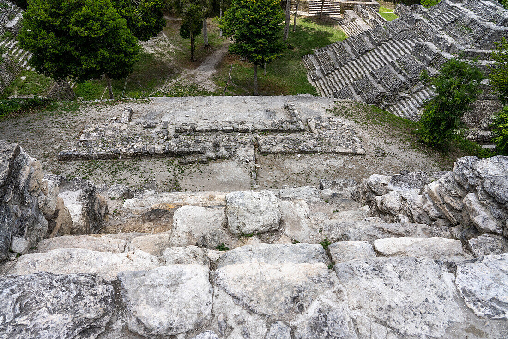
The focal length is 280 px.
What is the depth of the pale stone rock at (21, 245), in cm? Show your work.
Edges: (10, 245), (29, 245)
True size ~ 24.5 cm
Size in the image = 29 - 10 = 19 px
Distance from the camera = focal length * true size / size in the image = 280 * 24.5 / 19 = 361.1 cm
